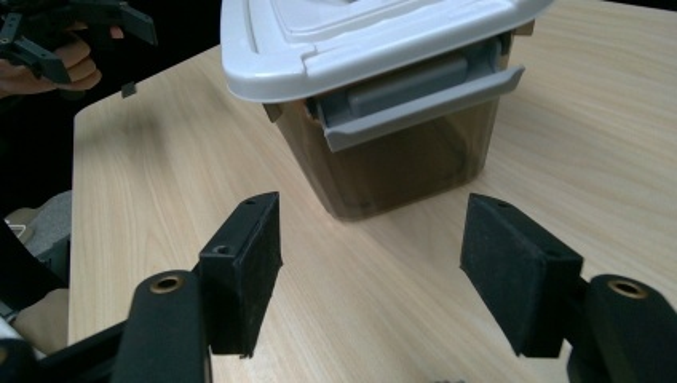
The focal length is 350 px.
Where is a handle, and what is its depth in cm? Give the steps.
Pixel: (459, 80)
Edge pixels: (323, 126), (497, 67)
Size in the image = √((497 − 323)² + (126 − 67)²) = 184 px
Real size ≈ 8.9 cm
Distance from the camera = focal length × real size ÷ size in the image = 350 × 8.9 ÷ 184 = 16.9 cm
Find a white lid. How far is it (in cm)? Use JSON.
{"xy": [403, 29], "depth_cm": 15.3}
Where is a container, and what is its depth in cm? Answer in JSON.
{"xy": [379, 77], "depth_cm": 16.2}
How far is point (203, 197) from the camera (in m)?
0.316
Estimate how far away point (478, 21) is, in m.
0.147
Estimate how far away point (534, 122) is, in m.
0.282
